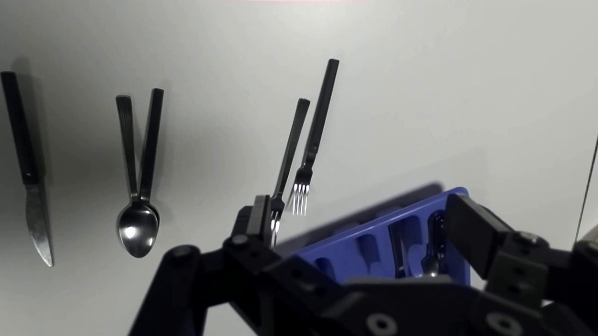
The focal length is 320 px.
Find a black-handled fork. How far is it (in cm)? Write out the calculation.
Position in the image: (300, 192)
Opposite edges: (295, 214), (329, 59)
Size in the image = sqrt((329 - 295)^2 + (214 - 59)^2) = 159 px
Real size: about 20.2 cm
Distance = focal length * real size / size in the image = 320 * 20.2 / 159 = 40.7 cm
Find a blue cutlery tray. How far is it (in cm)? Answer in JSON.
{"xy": [379, 250], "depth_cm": 44.4}
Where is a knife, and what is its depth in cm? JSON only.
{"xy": [30, 173], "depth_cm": 32.8}
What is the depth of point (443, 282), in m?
0.090
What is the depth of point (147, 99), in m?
0.336
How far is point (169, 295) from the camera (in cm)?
8.7
